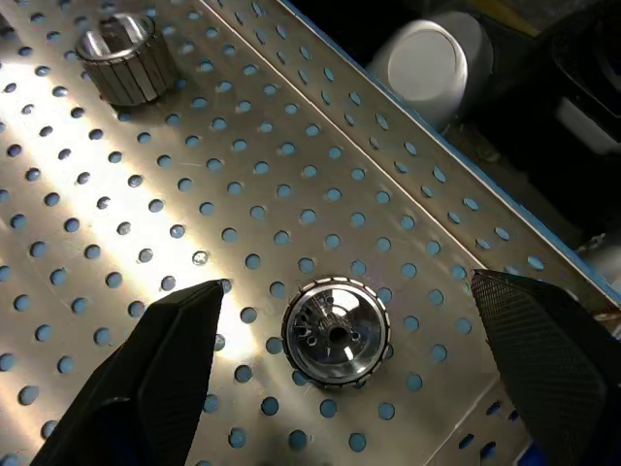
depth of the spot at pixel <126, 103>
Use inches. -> 7.3 inches.
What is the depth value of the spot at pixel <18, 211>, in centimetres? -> I'd estimate 17.0 centimetres.
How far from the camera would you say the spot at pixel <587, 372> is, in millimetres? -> I'd say 61 millimetres.
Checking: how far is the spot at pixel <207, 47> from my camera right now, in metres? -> The camera is 0.198 metres from the spot at pixel <207, 47>.
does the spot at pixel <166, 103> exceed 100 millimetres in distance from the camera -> Yes
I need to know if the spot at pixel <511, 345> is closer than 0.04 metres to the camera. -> No
